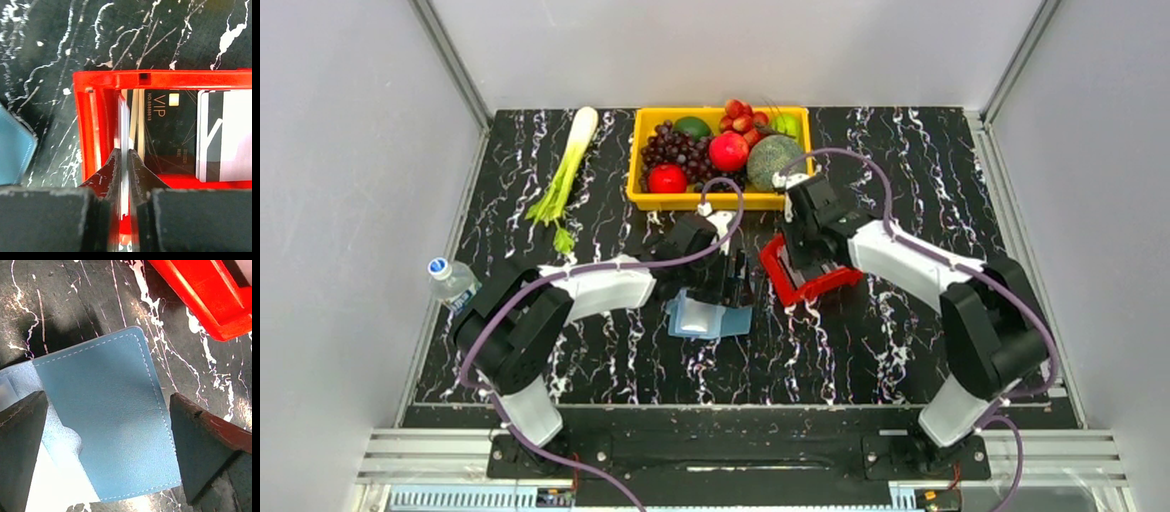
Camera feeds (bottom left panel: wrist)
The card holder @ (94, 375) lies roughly 0.6 inches from the fingertips.
